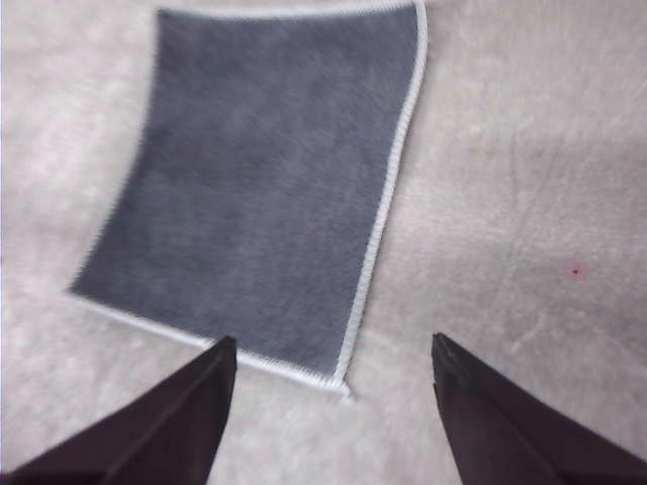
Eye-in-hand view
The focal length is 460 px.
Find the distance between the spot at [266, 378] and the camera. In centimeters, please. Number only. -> 26.3
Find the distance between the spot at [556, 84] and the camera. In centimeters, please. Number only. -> 24.2
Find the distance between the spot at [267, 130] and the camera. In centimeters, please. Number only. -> 32.3
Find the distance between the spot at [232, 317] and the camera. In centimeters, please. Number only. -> 28.5
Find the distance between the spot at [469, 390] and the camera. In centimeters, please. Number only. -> 9.5
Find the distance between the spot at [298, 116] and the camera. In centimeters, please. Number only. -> 31.4
